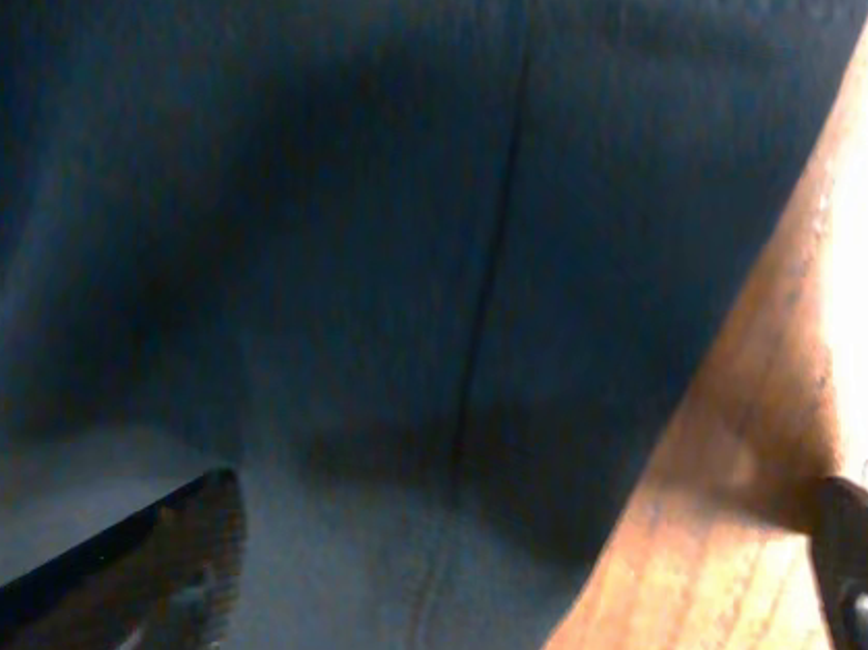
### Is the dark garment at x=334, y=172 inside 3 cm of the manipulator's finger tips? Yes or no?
No

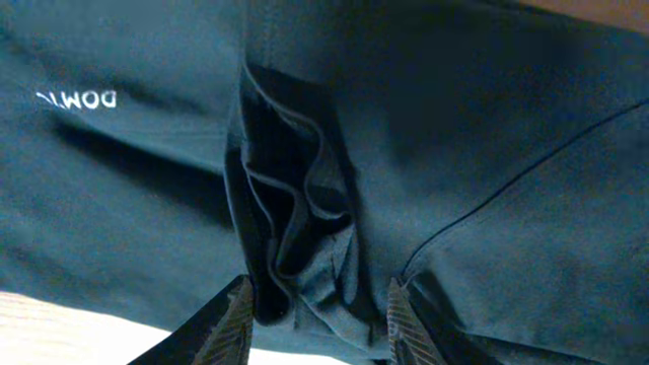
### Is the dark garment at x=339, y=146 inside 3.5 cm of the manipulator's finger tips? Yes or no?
No

